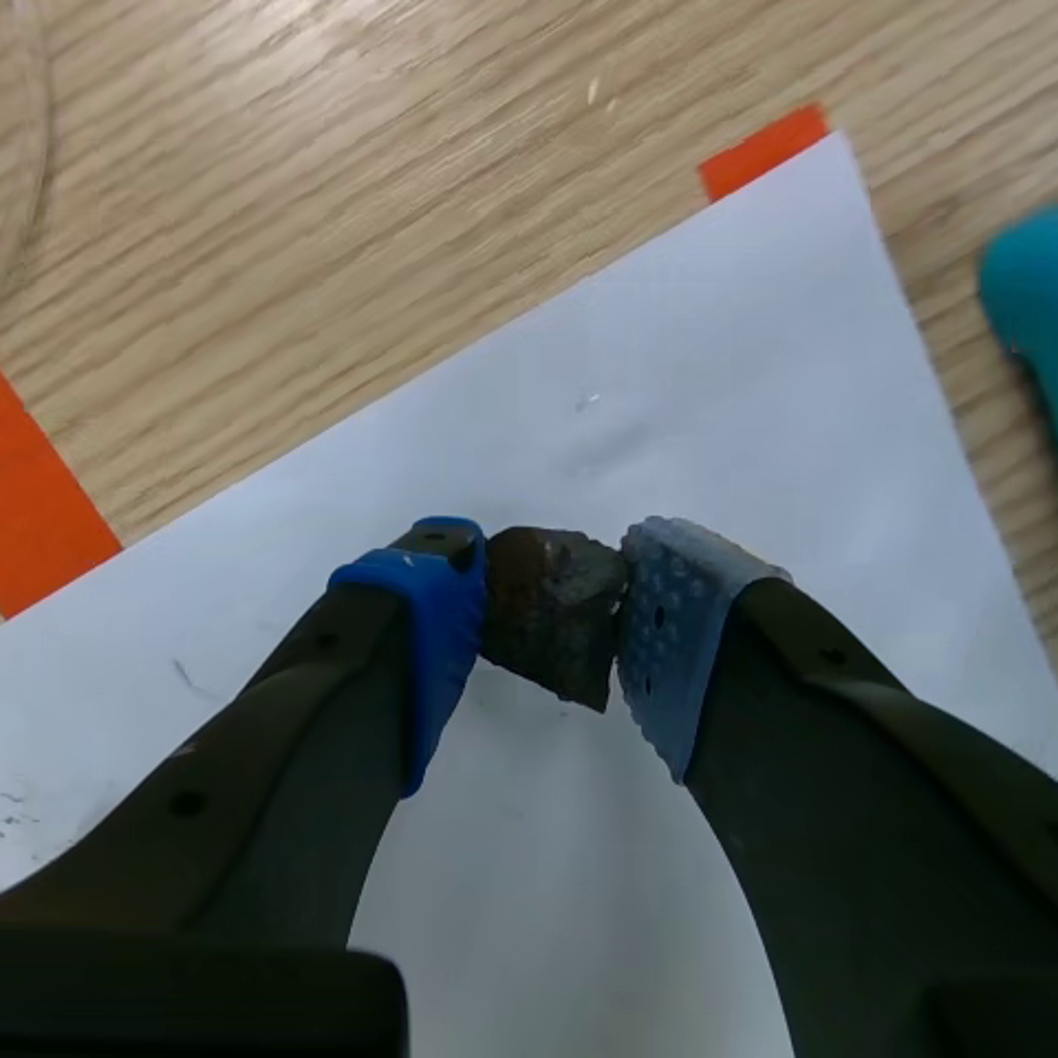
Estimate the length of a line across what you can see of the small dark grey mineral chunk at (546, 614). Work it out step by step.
Physical span ≈ 2.2 cm
Endpoints: (486, 606), (619, 625)
Span in pixels = √((619 - 486)² + (625 - 606)²) = 134 px
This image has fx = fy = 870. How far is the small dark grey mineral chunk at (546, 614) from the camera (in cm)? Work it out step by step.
Distance = focal length × physical span / span in pixels = 870 × 2.2 / 134 = 14.3 cm
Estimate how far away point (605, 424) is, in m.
0.125
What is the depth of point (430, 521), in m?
0.122
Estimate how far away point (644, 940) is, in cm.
14.4
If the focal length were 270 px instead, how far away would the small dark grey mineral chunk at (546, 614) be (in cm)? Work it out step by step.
Distance = focal length × physical span / span in pixels = 270 × 2.2 / 134 = 4.4 cm
